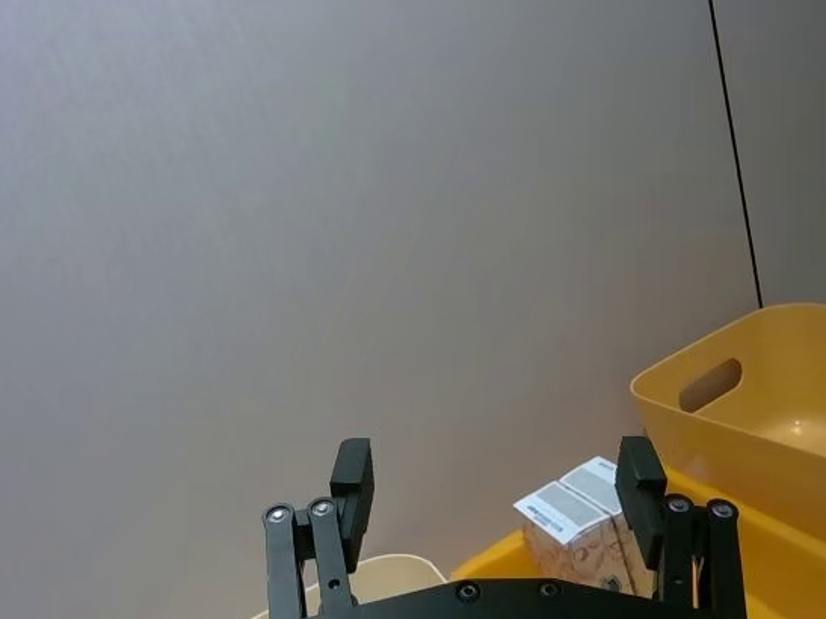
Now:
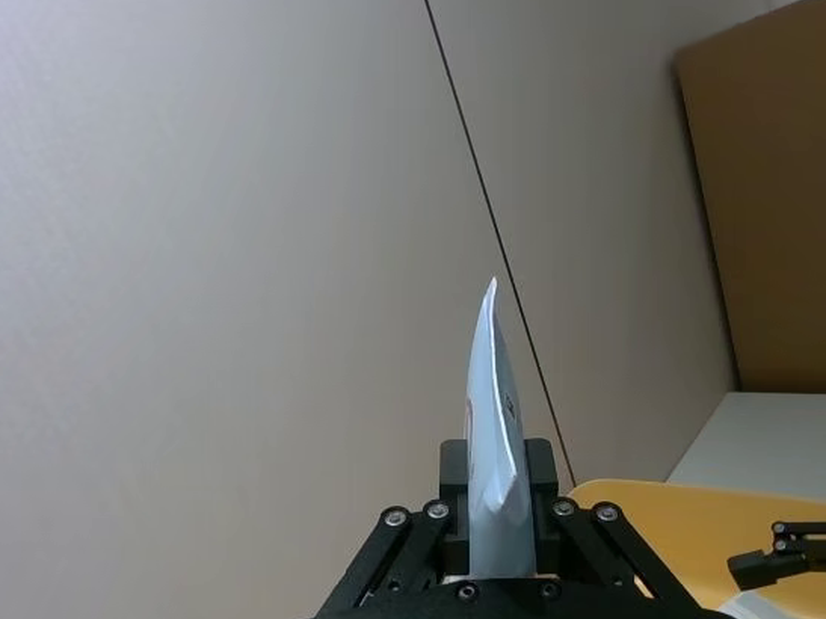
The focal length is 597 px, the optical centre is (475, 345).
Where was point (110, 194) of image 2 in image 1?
out of view
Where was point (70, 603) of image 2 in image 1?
[253, 234]
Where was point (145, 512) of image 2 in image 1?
[316, 178]
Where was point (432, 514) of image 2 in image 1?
on the gripper
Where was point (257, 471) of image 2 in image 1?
[415, 174]
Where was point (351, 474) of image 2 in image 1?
[506, 207]
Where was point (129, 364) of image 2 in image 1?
[312, 39]
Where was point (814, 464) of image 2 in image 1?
out of view
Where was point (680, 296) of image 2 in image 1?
out of view
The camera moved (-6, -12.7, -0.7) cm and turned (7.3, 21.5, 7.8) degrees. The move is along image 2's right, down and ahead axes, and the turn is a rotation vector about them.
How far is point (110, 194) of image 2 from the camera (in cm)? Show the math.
In image 1: out of view, so can't triangulate
Depth by eye ≈ 31.0 cm
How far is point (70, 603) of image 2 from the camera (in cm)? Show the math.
In image 1: (253, 234)
Lens distortion: small
Without the rotation = (253, 234) rotated by (-7.3, -21.5, -7.8) degrees = (-66, 350)
Disparity in y = 350 - 603 = -253 px
Pixels from centre = 350 - 345 = 5 px
Depth = (focal length × move down - pixels from centre × move ahead) / disparity = (597 × (-12.7) - 5 × (-0.7)) / (-253) = (-7581.9 - (-3.5)) / (-253) = -7578.4 / (-253) = 30.0 cm
